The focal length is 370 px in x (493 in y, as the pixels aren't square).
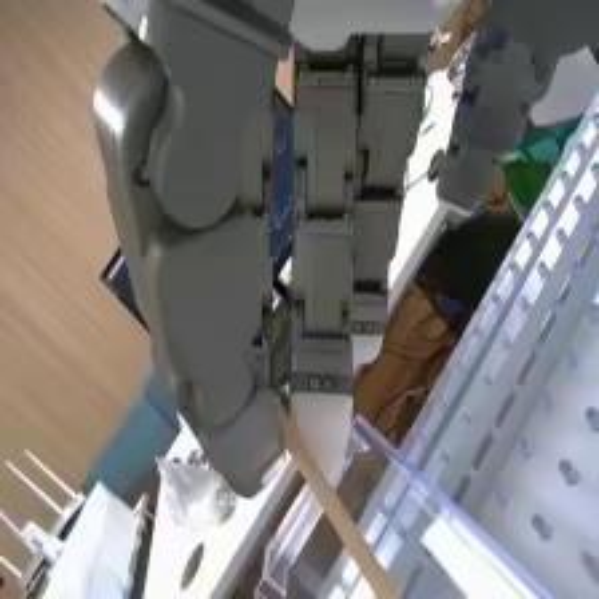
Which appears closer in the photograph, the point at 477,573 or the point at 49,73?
the point at 477,573

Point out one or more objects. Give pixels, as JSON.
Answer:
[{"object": "thin wooden chopstick", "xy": [327, 498]}, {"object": "clear container", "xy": [453, 520]}]

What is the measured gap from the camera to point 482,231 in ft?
3.08

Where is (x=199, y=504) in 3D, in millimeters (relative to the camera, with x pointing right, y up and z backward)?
(-166, -248, -582)

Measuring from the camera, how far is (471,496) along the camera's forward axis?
23.4 cm

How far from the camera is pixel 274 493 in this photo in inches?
21.30

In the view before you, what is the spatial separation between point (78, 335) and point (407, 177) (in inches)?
91.93

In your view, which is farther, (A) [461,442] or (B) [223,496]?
(B) [223,496]

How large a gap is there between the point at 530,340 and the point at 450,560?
0.13m

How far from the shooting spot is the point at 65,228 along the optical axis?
230.8 centimetres

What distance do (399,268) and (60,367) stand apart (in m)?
2.48

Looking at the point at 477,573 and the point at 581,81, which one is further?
the point at 581,81

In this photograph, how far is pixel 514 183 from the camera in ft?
3.92

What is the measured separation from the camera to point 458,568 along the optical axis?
191mm

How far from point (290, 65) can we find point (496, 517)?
257.9 centimetres

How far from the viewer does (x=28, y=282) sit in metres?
2.27

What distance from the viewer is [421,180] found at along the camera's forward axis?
28.32 inches

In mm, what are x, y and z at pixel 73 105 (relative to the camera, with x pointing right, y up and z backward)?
(-1439, 909, -2275)
